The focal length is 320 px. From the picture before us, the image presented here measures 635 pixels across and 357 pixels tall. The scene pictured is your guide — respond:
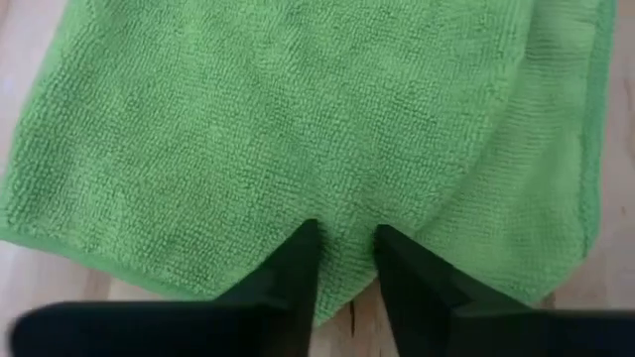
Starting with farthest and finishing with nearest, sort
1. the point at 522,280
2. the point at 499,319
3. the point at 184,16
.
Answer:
the point at 184,16 → the point at 522,280 → the point at 499,319

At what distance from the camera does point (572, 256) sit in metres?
0.102

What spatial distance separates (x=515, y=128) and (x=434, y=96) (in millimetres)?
31

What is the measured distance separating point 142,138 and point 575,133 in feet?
0.507

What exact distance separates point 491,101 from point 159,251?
0.415 ft

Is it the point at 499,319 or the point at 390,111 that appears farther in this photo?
the point at 390,111

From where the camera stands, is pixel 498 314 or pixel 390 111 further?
pixel 390 111

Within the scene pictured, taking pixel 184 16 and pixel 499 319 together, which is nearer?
pixel 499 319

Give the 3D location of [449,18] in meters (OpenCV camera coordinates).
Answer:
(0.049, -0.060, 0.119)

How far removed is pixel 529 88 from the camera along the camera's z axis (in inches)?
4.55

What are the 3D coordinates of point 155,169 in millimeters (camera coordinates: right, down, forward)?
(-59, -4, 115)

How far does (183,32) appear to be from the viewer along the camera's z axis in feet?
0.412

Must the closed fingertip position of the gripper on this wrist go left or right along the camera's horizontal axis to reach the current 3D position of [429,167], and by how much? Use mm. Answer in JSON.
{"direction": "right", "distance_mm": 27}

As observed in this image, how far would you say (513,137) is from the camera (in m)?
0.113

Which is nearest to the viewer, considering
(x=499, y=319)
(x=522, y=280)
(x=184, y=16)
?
(x=499, y=319)

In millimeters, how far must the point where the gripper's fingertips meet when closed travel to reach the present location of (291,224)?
20

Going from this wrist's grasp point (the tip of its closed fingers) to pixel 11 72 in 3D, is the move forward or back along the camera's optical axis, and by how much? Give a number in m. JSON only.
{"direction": "forward", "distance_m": 0.029}

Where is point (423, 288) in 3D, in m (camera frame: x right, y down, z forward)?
(0.022, 0.023, 0.068)

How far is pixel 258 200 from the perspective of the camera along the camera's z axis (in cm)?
11.2

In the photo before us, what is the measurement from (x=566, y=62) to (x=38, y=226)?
0.645 feet

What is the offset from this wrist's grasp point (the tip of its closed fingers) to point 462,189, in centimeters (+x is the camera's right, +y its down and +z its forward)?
(3.9, -1.5, 0.1)

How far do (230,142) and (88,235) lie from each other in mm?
58

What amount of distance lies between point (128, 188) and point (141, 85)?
40mm

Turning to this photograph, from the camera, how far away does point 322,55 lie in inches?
4.70

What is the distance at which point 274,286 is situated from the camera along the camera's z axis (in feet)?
0.206

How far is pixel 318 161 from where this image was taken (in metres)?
0.112

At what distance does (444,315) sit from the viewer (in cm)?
6.0
